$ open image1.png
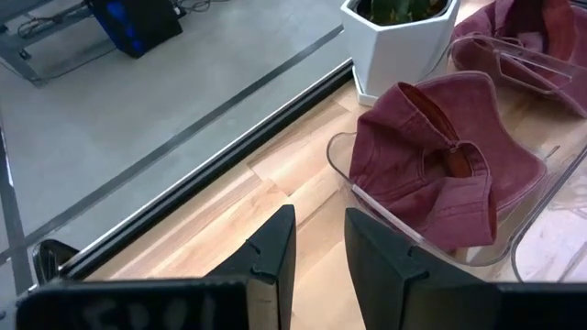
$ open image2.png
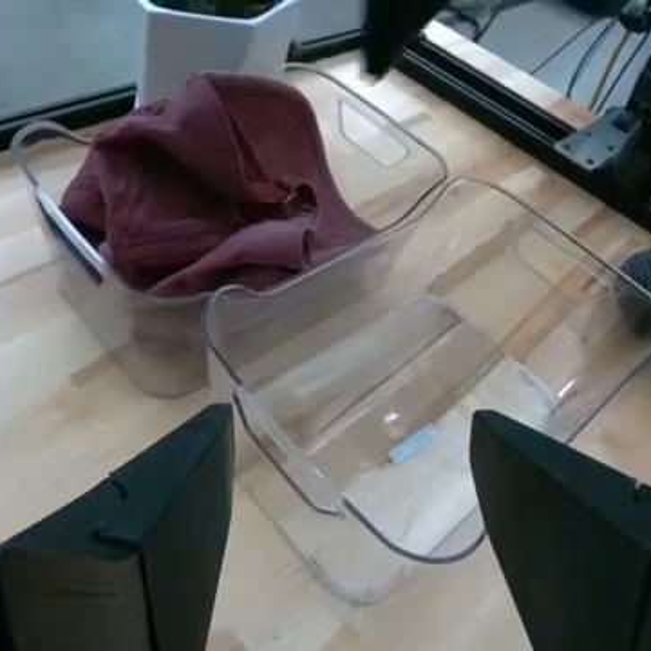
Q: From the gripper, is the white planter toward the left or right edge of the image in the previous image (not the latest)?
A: Right
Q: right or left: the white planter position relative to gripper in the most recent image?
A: Left
